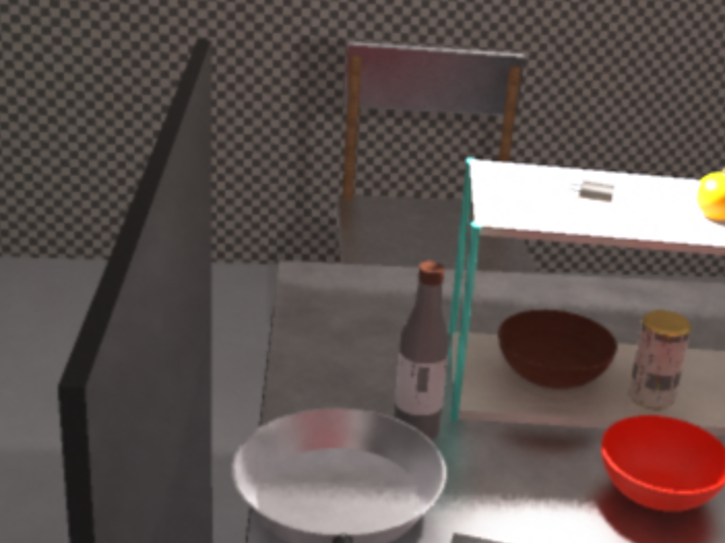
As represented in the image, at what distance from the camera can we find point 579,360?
161.5 centimetres

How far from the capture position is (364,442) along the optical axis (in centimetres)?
143.2

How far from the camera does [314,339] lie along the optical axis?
167.3 cm

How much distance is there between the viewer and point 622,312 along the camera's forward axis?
70.77 inches

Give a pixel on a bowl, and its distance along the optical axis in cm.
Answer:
[556,347], 163.7 cm

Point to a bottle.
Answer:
(424,356)

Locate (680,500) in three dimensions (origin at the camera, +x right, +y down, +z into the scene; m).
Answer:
(0.366, 0.264, 1.300)

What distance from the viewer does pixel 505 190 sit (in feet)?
4.860

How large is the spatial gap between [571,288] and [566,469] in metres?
0.502

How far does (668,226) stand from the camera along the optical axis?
1417 mm

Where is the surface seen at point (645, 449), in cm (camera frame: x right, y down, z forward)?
(35.7, 22.5, 143.5)

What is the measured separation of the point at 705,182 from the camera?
4.686 feet

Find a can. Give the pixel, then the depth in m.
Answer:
[659, 360], 1.489 m

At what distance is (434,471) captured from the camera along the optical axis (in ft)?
4.435
